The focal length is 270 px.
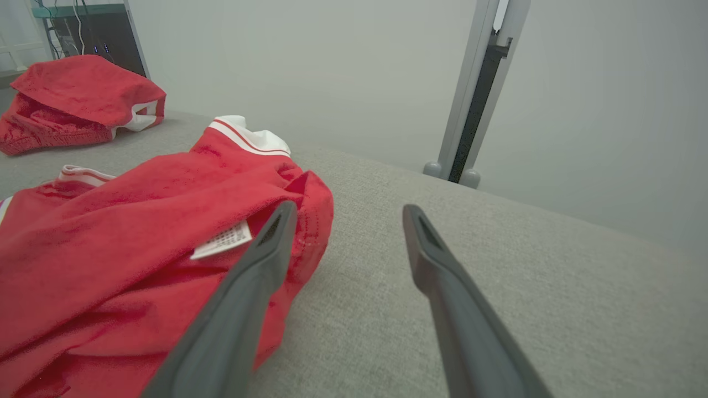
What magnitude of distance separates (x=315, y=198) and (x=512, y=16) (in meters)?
0.510

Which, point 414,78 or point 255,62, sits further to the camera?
point 255,62

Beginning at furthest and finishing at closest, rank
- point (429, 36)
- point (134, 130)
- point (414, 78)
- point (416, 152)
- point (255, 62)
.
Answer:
point (255, 62) > point (416, 152) > point (414, 78) > point (429, 36) > point (134, 130)

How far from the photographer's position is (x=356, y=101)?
24.30 inches

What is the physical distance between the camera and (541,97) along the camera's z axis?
46.6cm

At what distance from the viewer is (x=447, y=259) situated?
0.079m

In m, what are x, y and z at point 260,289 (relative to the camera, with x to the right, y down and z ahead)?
(-0.025, 0.026, 0.074)

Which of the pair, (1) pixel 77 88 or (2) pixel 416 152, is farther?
(2) pixel 416 152

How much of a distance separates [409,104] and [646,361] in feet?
1.695

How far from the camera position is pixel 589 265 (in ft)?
0.700

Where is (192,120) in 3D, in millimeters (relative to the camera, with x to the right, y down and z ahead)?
(-266, -127, 447)

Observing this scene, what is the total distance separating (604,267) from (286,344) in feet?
0.815

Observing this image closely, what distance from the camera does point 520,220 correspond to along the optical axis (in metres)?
0.264

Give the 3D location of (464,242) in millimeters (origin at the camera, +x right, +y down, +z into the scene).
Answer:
(92, 37, 222)

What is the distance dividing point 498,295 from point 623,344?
7.5 cm

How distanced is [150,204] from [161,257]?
0.033 m

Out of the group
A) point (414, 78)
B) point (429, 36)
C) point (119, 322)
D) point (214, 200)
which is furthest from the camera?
point (414, 78)

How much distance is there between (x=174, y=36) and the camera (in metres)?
0.758

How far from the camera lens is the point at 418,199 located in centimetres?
27.4

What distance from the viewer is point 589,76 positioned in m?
0.423

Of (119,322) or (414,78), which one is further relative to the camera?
(414,78)

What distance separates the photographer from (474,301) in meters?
0.067

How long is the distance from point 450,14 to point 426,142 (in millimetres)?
238
